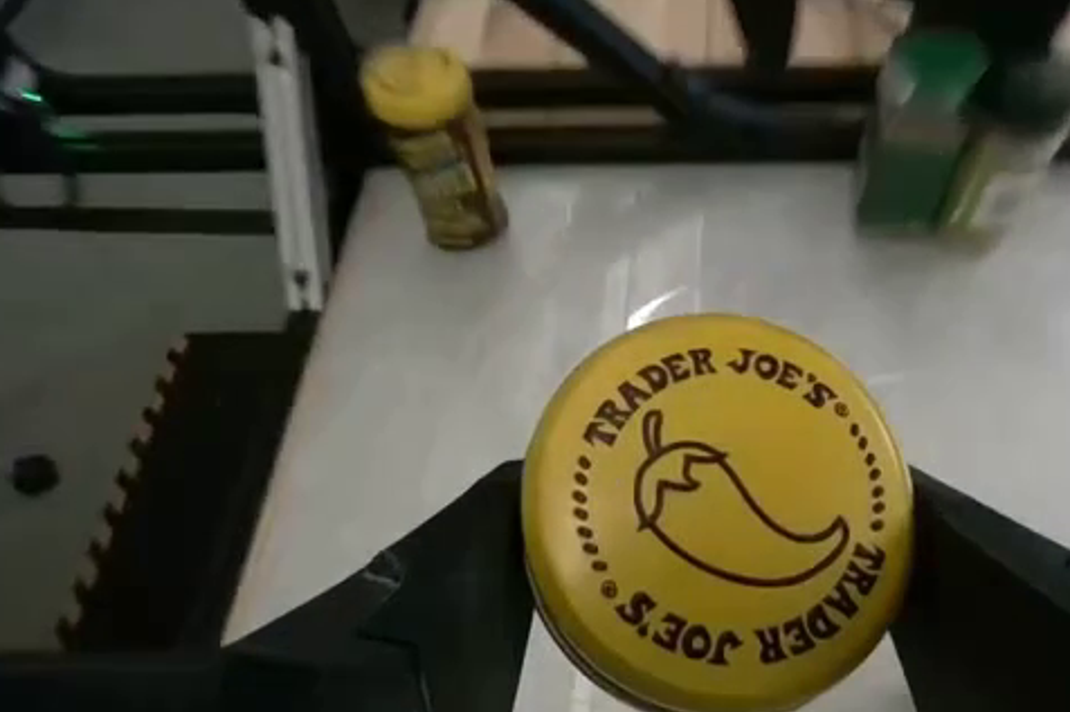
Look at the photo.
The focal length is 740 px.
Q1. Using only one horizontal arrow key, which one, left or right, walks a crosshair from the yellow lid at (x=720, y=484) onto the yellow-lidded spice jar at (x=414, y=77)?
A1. left

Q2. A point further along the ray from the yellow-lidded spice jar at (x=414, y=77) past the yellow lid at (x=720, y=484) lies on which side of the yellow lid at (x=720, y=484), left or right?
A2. right

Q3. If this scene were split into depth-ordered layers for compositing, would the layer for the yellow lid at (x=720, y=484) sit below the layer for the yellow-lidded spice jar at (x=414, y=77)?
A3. no

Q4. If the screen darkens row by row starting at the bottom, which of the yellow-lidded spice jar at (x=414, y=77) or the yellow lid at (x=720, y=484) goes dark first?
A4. the yellow lid

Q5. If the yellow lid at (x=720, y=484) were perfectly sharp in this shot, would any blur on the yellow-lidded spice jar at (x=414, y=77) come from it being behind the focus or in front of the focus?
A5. behind the focus

